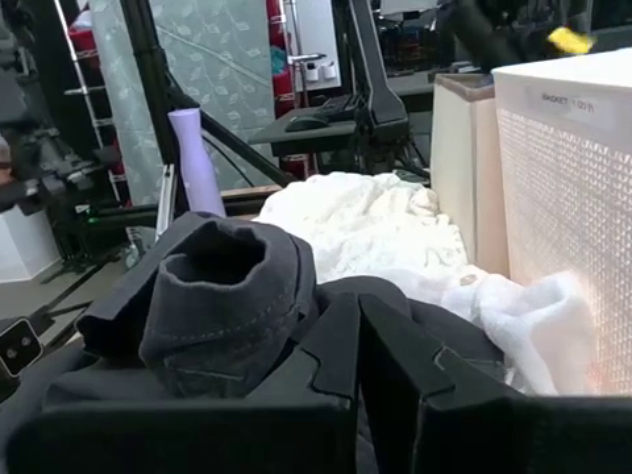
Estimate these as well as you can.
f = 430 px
- camera range to point [432, 341]: 7.7 cm
- point [589, 335] to point [273, 153] dist: 107.4 cm
- point [254, 211] depth value: 80.6 cm
- point [316, 59] depth: 265.9 cm
